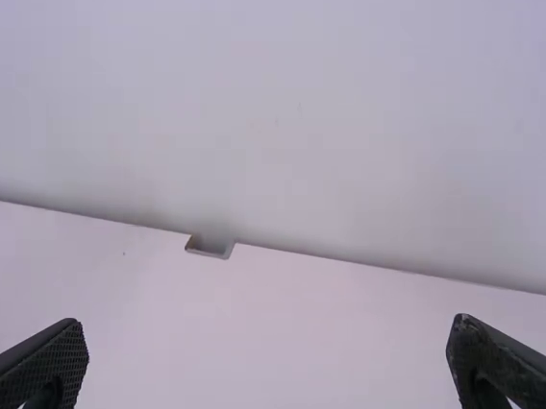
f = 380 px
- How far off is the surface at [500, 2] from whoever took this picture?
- 28.9 cm
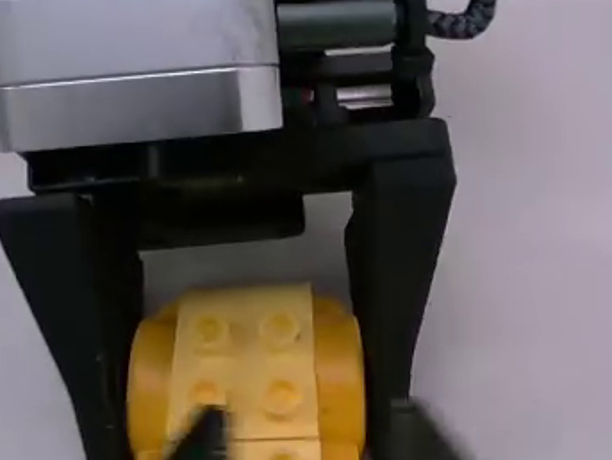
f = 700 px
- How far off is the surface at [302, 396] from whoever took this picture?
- 15.2 cm
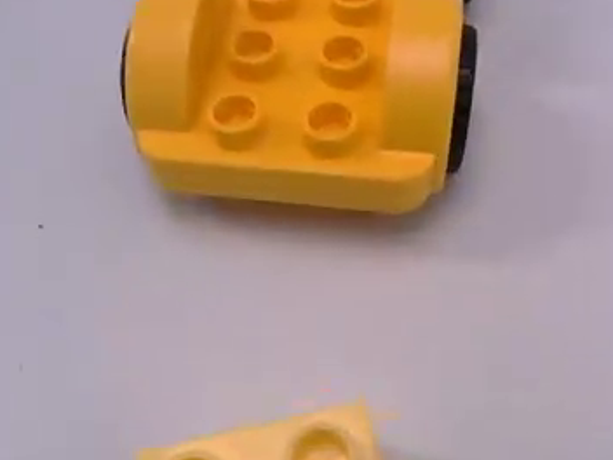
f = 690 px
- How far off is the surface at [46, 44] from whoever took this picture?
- 16.5 cm
